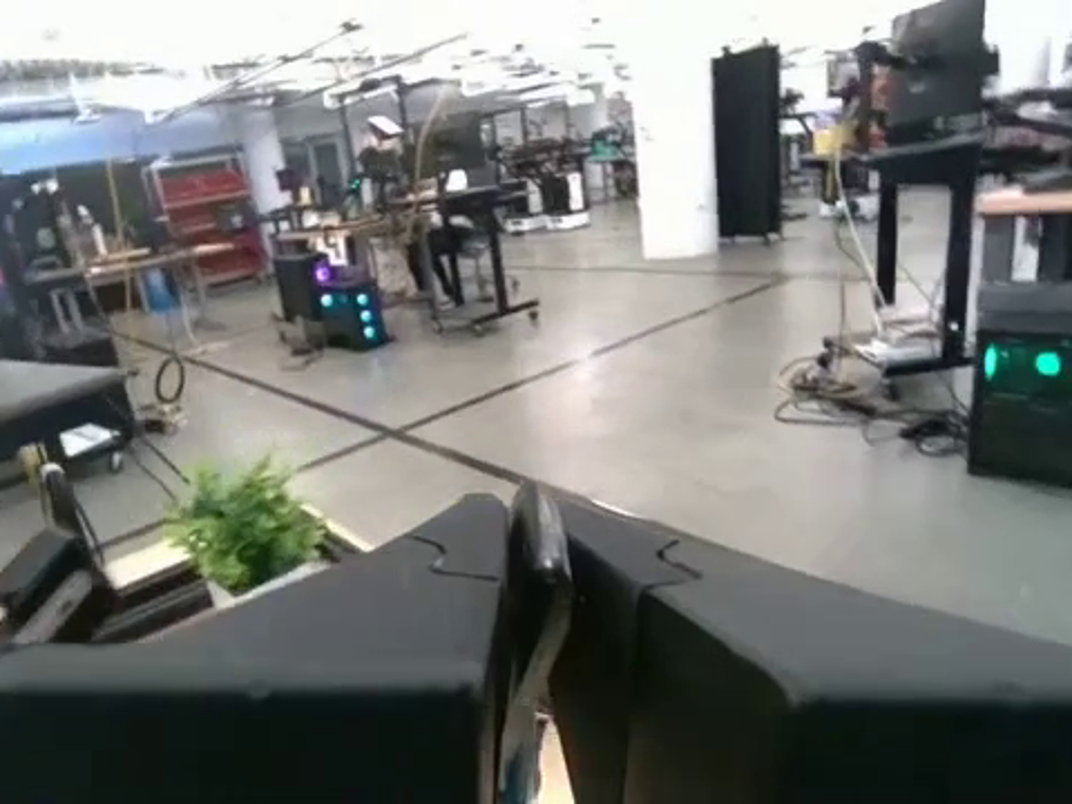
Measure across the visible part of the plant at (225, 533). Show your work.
Real span ≈ 8.4 cm
Opposite edges: (191, 556), (288, 493)
Apparent span = √((288 − 191)² + (556 − 493)²) = 116 px
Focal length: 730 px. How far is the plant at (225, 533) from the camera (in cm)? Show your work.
Distance from the camera = focal length × real span / apparent span = 730 × 8.4 / 116 = 52.9 cm
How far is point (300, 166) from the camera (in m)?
5.125
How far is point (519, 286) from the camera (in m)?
5.301
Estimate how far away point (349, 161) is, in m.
5.193
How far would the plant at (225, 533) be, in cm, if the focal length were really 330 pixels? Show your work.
Distance from the camera = focal length × real span / apparent span = 330 × 8.4 / 116 = 23.9 cm
